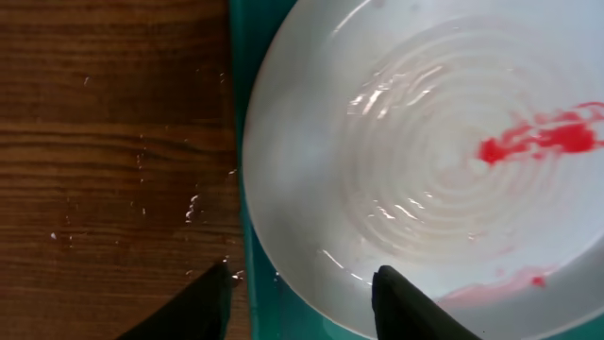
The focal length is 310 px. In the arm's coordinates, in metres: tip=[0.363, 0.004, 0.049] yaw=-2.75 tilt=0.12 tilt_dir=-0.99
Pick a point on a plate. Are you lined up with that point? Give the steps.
Plate: pixel (425, 155)
Going straight down, the gripper lands at: (303, 211)
Error right in the image ≈ 0.053 m
Error up in the image ≈ 0.026 m
Image right, in the arm's axes = (cos(yaw), sin(yaw)) = (cos(-2.75), sin(-2.75)) = (-0.924, -0.382)
Image up, in the arm's axes = (-sin(yaw), cos(yaw)) = (0.382, -0.924)
Move = error right · image right + error up · image up = 0.053 · (-0.924, -0.382) + 0.026 · (0.382, -0.924) = (-0.039, -0.044) m
New position = tip + move = (0.363, 0.004) + (-0.039, -0.044) = (0.324, -0.040) m
Distance to move = √((-0.039)² + (-0.044)²) = 0.059 m
Lined up (within 0.02 m)? 0.059 ≥ 0.02, so no
